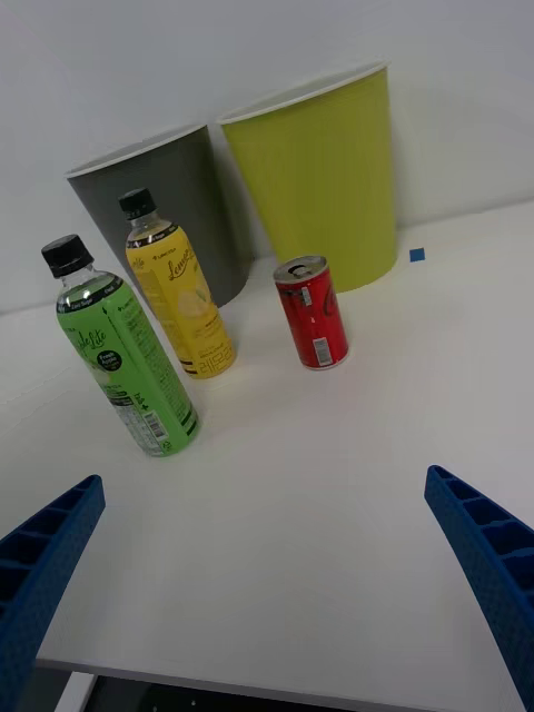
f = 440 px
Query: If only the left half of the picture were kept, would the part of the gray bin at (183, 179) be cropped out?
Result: no
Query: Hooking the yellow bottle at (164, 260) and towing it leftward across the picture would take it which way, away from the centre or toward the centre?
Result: away from the centre
